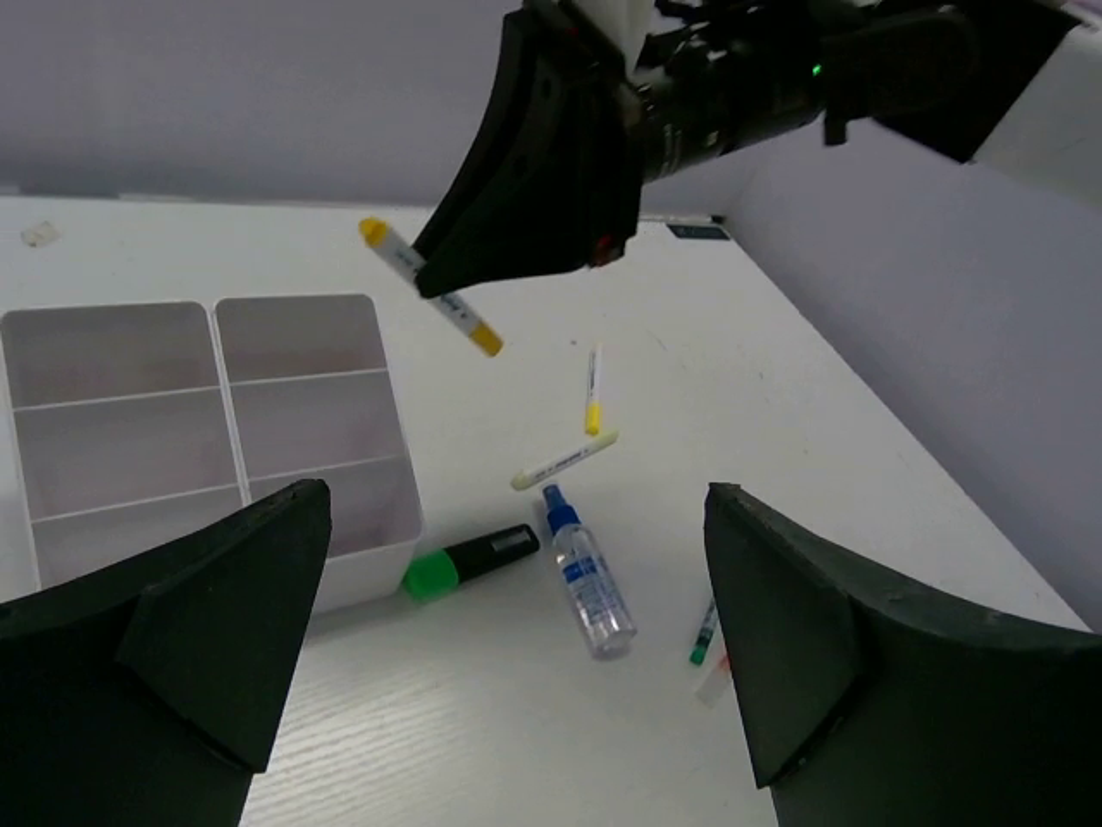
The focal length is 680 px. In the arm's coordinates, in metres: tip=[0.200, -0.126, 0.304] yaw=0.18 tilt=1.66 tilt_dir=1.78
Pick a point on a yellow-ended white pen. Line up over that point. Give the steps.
Yellow-ended white pen: pixel (381, 236)
Where the gripper would land: below the image
Error right in the image ≈ -0.047 m
Error up in the image ≈ 0.167 m
Image right, in the arm's axes = (cos(yaw), sin(yaw)) = (cos(0.18), sin(0.18)) = (0.984, 0.179)
Image up, in the arm's axes = (-sin(yaw), cos(yaw)) = (-0.179, 0.984)
Move = error right × image right + error up × image up = -0.047 × (0.984, 0.179) + 0.167 × (-0.179, 0.984) = (-0.076, 0.156) m
New position = tip + move = (0.200, -0.126) + (-0.076, 0.156) = (0.124, 0.030) m
Length of the move = √((-0.076)² + 0.156²) = 0.174 m
Lined up already (within 0.02 m)? 0.174 ≥ 0.02, so no
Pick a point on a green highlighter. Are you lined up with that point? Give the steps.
Green highlighter: pixel (434, 576)
Where the gripper would land: below the image
Error right in the image ≈ 0.036 m
Error up in the image ≈ 0.149 m
Image right, in the arm's axes = (cos(yaw), sin(yaw)) = (cos(0.18), sin(0.18)) = (0.984, 0.179)
Image up, in the arm's axes = (-sin(yaw), cos(yaw)) = (-0.179, 0.984)
Move = error right × image right + error up × image up = 0.036 × (0.984, 0.179) + 0.149 × (-0.179, 0.984) = (0.009, 0.153) m
New position = tip + move = (0.200, -0.126) + (0.009, 0.153) = (0.209, 0.027) m
Length of the move = √(0.009² + 0.153²) = 0.153 m
Lined up (within 0.02 m)? 0.153 ≥ 0.02, so no
